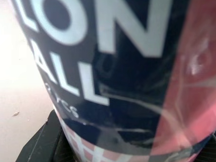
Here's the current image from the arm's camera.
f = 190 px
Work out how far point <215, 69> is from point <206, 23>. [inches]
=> 0.5 in
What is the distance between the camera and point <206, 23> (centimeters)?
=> 3.5 cm
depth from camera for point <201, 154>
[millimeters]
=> 67 mm
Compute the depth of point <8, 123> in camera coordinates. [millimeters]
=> 123 mm
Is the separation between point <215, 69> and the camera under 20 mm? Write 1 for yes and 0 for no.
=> 0
